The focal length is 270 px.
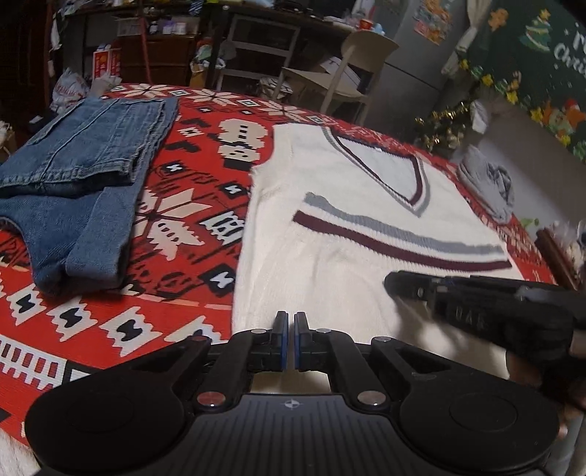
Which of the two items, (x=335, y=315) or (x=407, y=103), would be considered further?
(x=407, y=103)

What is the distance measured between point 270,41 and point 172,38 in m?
0.651

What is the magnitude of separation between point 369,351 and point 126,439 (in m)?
0.084

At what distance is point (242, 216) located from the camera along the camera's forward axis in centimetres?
23.2

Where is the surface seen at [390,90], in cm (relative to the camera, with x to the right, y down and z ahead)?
(61.7, -104.2, 140.7)

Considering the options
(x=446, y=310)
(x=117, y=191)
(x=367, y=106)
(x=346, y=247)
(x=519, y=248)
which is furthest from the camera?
(x=367, y=106)

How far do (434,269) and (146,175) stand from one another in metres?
0.300

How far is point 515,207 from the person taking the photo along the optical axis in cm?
103.7

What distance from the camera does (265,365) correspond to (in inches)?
3.96

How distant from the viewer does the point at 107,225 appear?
0.492ft

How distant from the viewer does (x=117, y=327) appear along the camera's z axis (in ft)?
0.449

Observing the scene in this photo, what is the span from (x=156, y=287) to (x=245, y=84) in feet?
6.236

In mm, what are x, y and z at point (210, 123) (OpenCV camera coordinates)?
(-115, -185, 335)

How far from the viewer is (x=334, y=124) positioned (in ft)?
1.552

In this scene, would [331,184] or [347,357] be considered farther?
[331,184]

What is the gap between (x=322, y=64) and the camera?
1.392m

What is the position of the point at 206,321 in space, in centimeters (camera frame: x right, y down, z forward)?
(-5.4, 4.1, 16.2)

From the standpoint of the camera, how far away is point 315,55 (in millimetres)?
1453

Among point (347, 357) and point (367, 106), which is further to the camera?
point (367, 106)

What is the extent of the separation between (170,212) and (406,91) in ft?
5.856

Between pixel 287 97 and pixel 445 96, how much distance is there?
1.067 meters

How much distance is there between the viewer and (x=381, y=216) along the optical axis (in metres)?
0.281

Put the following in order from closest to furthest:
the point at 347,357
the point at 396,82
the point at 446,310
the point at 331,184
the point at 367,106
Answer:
the point at 347,357, the point at 446,310, the point at 331,184, the point at 367,106, the point at 396,82
